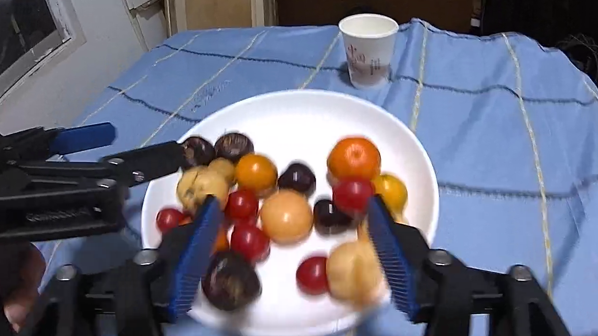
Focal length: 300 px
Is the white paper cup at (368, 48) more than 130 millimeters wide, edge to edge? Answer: No
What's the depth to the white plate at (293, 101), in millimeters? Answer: 327 millimeters
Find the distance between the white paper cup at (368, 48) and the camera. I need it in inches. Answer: 13.0 inches
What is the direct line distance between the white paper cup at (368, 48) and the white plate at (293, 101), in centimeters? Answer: 10.7 centimeters
